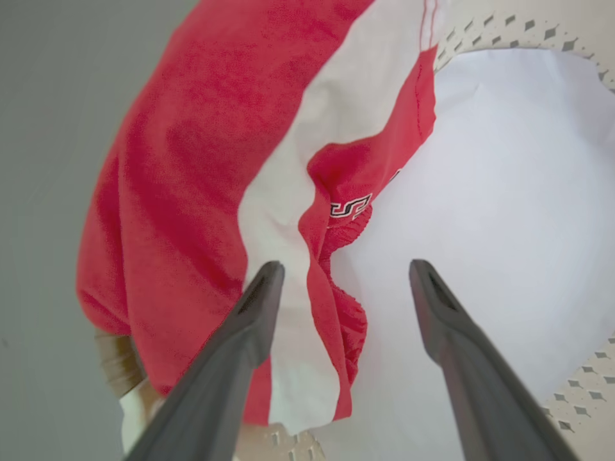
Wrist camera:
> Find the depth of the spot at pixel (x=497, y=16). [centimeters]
17.4 cm
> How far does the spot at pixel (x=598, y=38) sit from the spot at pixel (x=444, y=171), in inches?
4.3 in
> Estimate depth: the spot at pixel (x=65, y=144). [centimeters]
28.9 cm
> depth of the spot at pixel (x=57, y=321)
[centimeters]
28.0 cm
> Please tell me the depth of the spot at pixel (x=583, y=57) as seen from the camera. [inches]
6.6 in
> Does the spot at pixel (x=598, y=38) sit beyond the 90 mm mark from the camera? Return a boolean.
True
